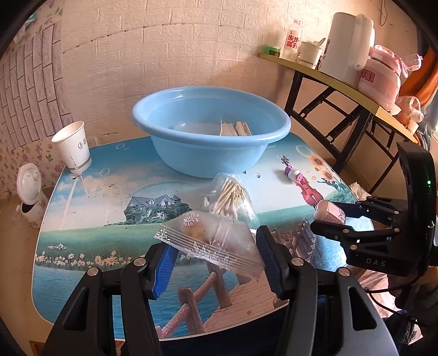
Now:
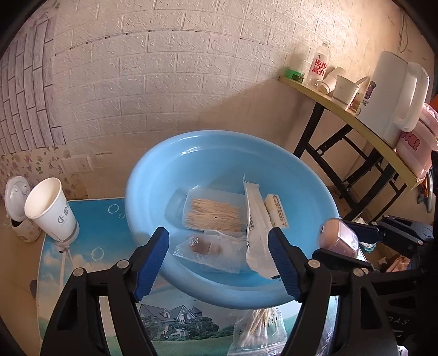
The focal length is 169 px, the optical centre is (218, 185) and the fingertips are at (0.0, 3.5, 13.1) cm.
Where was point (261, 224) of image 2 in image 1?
[229, 135]
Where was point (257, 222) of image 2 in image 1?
[227, 135]
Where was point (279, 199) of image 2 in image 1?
[246, 124]
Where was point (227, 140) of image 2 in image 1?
[206, 92]
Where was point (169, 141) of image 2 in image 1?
[159, 93]
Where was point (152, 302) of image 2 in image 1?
[141, 193]
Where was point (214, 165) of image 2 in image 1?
[197, 110]
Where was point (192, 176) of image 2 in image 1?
[179, 118]
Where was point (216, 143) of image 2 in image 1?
[199, 94]
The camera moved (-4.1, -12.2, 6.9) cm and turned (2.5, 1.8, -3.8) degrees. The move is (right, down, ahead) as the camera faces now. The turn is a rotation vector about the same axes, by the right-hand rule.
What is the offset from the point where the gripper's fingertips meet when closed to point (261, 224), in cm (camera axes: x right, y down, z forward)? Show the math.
Match in image 1: (229, 135)
Lens distortion: small
Corrected for the turn = (229, 135) rotated by (-2.5, -1.8, 3.8) degrees = (227, 144)
Shift in y = 144 - 224 = -80 px
Pixels from centre = 144 - 185 = -41 px
Depth = (focal length · move down - pixels from centre · move ahead) / shift = (169 · (-12.2) - (-41) · 6.9) / (-80) = (-2061.8 - (-282.9)) / (-80) = -1778.9 / (-80) = 22.2 cm
Right of the camera ≈ 5.9 cm
Down from the camera ≈ 5.4 cm
Offset = (right, down, depth) - fingertips = (5.9, 5.4, 22.2) - (0.0, 3.5, 13.1) = (5.9, 1.9, 9.1) cm
Between the fingers? no
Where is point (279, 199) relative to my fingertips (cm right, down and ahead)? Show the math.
Match in image 1: (246, 124)
Lens distortion: small
Corrected for the turn = (246, 124) rotated by (-2.5, -1.8, 3.8) degrees = (244, 134)
Shift in y = 134 - 199 = -65 px
Pixels from centre = 134 - 185 = -51 px
Depth = (focal length · move down - pixels from centre · move ahead) / shift = (169 · (-12.2) - (-51) · 6.9) / (-65) = (-2061.8 - (-351.9)) / (-65) = -1709.9 / (-65) = 26.3 cm
Right of the camera ≈ 10.0 cm
Down from the camera ≈ 2.2 cm
Offset = (right, down, depth) - fingertips = (10.0, 2.2, 26.3) - (0.0, 3.5, 13.1) = (10.0, -1.3, 13.2) cm
Between the fingers? no
